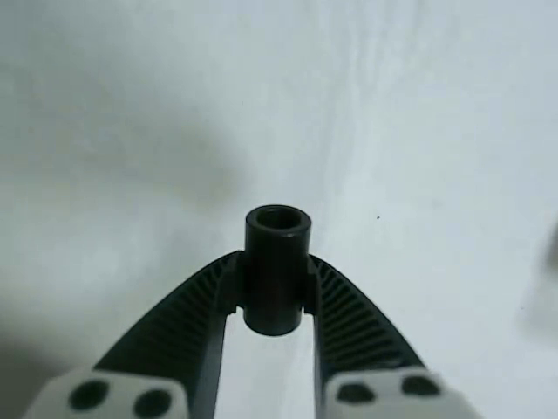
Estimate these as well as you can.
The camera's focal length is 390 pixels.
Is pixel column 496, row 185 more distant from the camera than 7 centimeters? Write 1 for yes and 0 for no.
1
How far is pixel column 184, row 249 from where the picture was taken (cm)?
15.9 centimeters
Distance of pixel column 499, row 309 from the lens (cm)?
18.1 centimeters
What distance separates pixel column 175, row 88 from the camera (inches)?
5.7 inches
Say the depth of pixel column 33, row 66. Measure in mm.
138 millimeters
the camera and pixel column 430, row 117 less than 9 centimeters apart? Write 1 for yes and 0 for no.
0
